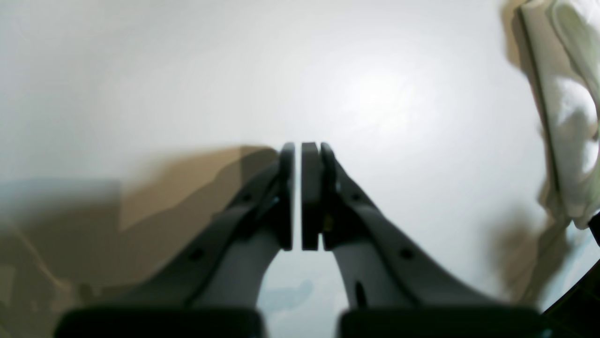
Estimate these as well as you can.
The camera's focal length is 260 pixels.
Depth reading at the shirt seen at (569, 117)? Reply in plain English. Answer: The distance from the camera to the shirt seen at (569, 117) comes out to 20.6 centimeters.
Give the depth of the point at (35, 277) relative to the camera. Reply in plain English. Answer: The scene depth at the point at (35, 277) is 11.7 centimeters.
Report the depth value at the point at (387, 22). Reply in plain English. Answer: The camera is separated from the point at (387, 22) by 15.3 centimeters.
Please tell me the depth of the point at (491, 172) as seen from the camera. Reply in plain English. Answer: The photo places the point at (491, 172) at a depth of 20.2 centimeters.
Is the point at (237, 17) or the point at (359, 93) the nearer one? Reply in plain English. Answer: Checking the point at (237, 17) against the point at (359, 93), the one with less depth is the point at (237, 17).
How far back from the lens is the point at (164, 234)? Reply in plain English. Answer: The distance from the camera to the point at (164, 234) is 13.1 centimeters.
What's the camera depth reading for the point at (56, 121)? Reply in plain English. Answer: The distance from the camera to the point at (56, 121) comes out to 10.9 centimeters.
